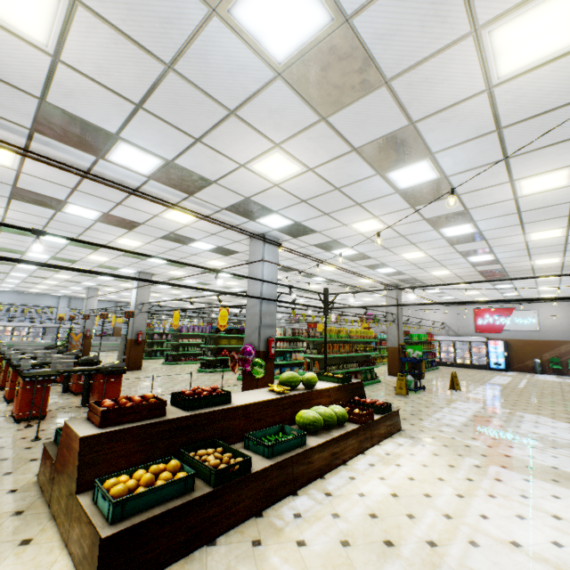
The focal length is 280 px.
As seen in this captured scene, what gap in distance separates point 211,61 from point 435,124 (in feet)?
9.97

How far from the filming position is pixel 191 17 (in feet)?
8.96

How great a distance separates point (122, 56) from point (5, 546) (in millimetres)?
5065

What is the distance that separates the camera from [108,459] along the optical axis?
300 cm

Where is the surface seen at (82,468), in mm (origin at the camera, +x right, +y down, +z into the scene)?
(-2006, 1821, 2822)

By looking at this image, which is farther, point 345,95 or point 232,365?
point 232,365

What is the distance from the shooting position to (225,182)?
571 cm

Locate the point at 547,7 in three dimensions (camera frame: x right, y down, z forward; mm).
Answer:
(2351, -2487, 2555)

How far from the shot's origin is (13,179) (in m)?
5.88

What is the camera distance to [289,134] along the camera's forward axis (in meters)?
4.30

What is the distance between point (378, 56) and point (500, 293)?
1966 centimetres

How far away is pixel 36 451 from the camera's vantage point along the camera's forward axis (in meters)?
4.73

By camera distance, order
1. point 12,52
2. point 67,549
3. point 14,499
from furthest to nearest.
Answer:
point 14,499, point 12,52, point 67,549

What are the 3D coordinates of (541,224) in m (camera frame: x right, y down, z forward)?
(6.54, -1.54, 7.28)

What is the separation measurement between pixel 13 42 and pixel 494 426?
1076 centimetres

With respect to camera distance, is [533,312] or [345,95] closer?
[345,95]

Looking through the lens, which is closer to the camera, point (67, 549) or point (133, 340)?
point (67, 549)

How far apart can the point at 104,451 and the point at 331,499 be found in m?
2.75

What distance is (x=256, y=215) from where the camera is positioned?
23.8 feet

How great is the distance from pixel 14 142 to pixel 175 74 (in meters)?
3.42

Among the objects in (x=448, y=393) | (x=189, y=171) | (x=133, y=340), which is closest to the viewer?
(x=189, y=171)

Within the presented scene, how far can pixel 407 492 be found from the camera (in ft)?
12.6

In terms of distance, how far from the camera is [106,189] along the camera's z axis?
6.16 m
